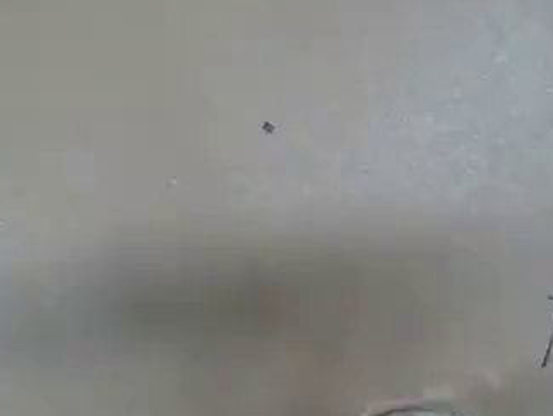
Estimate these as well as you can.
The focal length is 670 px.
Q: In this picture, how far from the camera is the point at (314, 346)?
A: 7.3 in
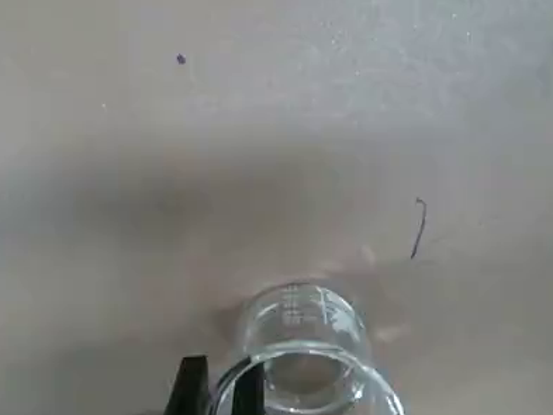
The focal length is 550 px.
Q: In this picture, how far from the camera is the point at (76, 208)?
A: 7.3 in
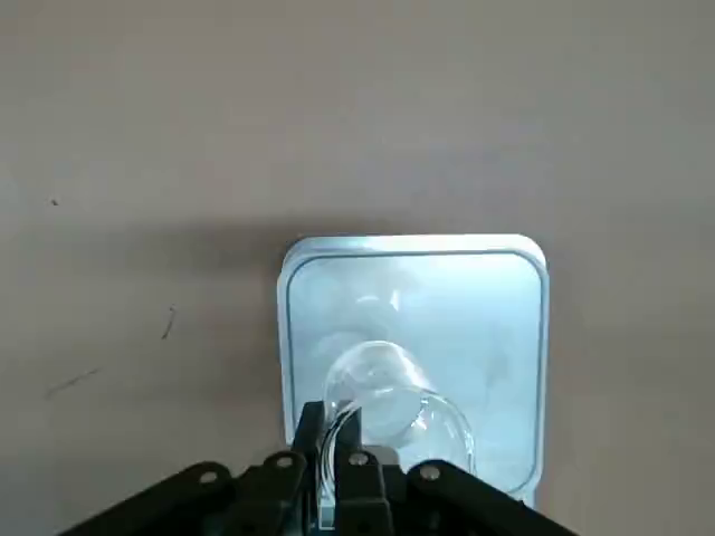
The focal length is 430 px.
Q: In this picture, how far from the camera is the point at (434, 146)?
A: 9.8 in
